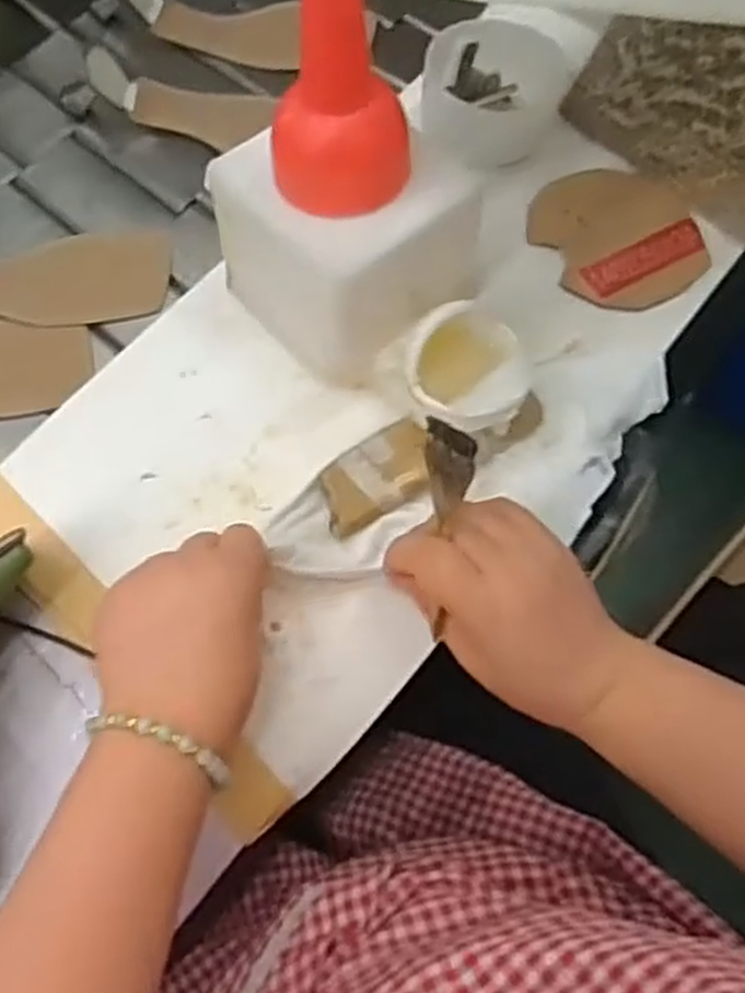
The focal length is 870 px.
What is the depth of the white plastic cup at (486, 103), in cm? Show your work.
Edges: (483, 15), (484, 171)
Real span: about 10.8 cm
Apparent span = sqrt((484 - 483)^2 + (171 - 15)^2) = 156 px
Depth = focal length * real span / apparent span = 870 * 10.8 / 156 = 60.2 cm
